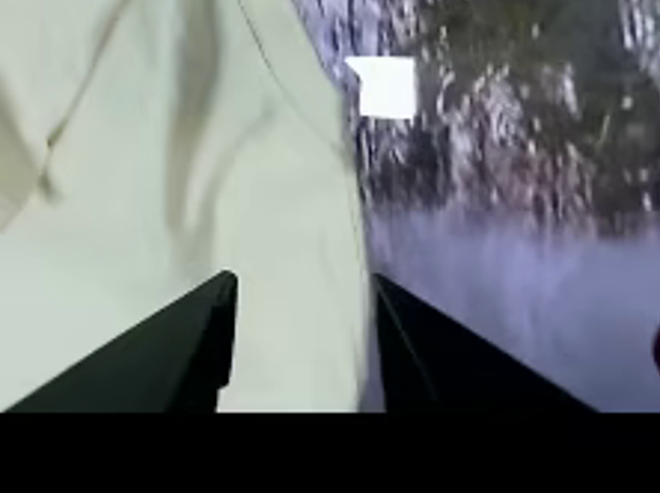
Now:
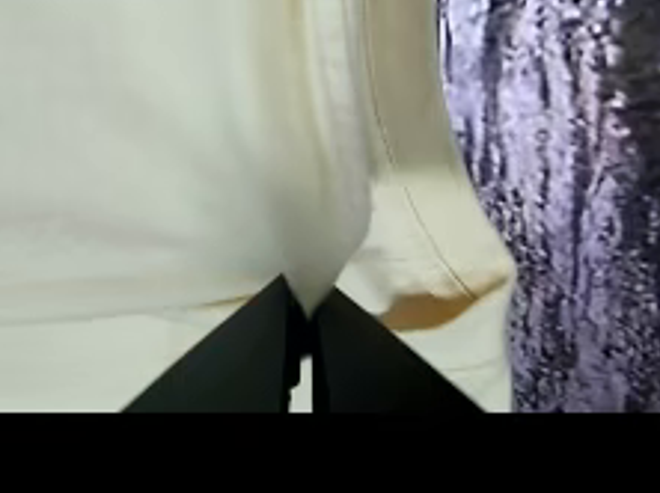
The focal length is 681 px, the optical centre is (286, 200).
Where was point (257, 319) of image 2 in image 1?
on the gripper
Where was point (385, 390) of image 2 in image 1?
on the gripper
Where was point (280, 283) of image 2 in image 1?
on the gripper
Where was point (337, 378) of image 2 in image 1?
on the gripper
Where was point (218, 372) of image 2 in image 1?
on the gripper
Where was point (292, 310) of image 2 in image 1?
on the gripper
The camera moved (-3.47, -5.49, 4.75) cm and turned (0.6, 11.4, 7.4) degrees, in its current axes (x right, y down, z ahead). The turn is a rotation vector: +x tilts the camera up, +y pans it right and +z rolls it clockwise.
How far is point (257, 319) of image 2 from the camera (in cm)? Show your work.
Match in image 1: it moves with the camera, so can't triangulate
Depth ≈ 13.3 cm
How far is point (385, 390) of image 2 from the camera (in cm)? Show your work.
Match in image 1: it moves with the camera, so can't triangulate
Depth ≈ 10.4 cm
